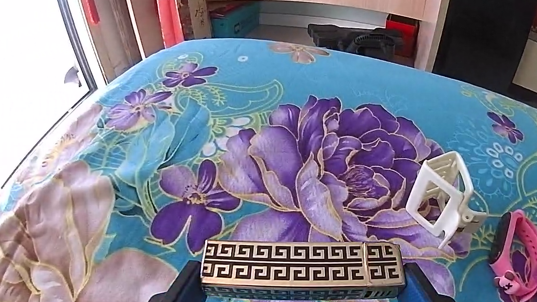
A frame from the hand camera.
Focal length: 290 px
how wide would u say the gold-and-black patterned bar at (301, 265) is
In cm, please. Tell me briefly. roughly 2.3 cm
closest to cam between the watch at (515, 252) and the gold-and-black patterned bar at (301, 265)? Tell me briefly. It looks like the gold-and-black patterned bar is nearer.
